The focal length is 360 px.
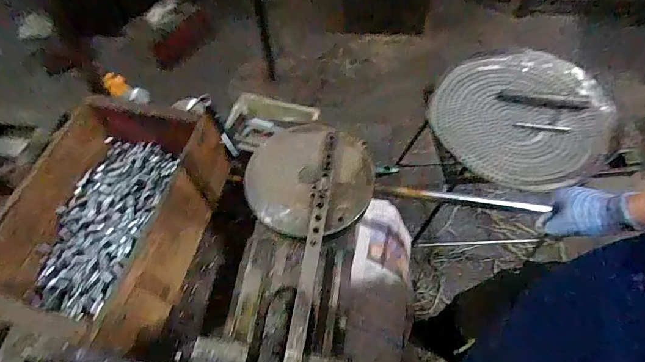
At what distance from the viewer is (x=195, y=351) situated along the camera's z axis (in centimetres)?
42.2

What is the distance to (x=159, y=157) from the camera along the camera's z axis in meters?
0.649

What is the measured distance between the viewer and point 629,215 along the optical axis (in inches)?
17.51

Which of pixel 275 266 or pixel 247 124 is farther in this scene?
pixel 247 124

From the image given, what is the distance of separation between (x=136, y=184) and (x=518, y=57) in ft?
3.041

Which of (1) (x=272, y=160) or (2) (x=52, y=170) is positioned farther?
(2) (x=52, y=170)

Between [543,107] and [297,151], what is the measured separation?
0.637m

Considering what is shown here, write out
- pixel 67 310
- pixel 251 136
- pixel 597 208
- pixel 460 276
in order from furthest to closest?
pixel 460 276
pixel 251 136
pixel 67 310
pixel 597 208

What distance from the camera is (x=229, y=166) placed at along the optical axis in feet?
2.180

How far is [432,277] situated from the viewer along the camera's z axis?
4.322 feet

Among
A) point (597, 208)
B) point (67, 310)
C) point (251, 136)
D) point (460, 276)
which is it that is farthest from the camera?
point (460, 276)

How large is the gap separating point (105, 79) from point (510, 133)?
0.896 meters

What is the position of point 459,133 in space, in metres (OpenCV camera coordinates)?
(0.309, -0.106, 0.821)

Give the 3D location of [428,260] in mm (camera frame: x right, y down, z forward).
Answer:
(391, 293, 1344)

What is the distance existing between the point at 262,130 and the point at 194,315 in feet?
1.203

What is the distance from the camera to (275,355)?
0.543 metres

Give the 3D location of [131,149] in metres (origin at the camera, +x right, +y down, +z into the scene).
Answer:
(-0.356, -0.058, 0.662)

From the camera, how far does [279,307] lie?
0.582m

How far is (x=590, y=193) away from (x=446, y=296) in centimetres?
87.8

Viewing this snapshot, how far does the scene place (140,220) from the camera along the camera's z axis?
1.965 feet

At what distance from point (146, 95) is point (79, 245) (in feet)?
0.945

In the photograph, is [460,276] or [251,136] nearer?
[251,136]

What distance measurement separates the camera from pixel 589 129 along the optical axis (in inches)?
31.47
